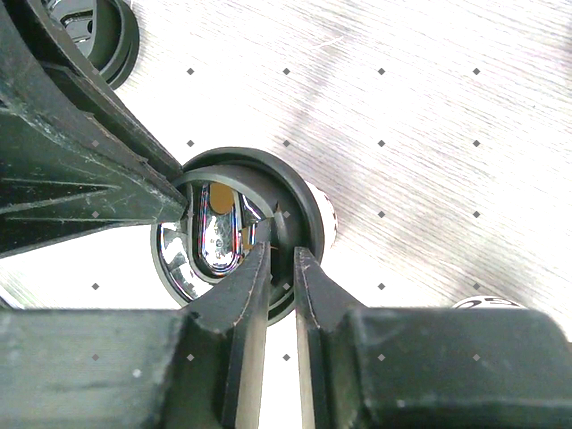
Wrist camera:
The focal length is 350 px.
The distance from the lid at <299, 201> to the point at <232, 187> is 1.1 inches.
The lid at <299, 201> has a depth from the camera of 5.9 inches.
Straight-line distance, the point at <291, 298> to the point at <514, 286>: 6.4 inches.
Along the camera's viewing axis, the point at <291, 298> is 5.9 inches out.
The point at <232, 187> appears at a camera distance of 5.6 inches.
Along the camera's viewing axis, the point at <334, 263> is 10.3 inches out.
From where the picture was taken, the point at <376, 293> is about 9.9 inches away.
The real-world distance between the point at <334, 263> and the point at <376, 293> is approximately 1.5 inches.
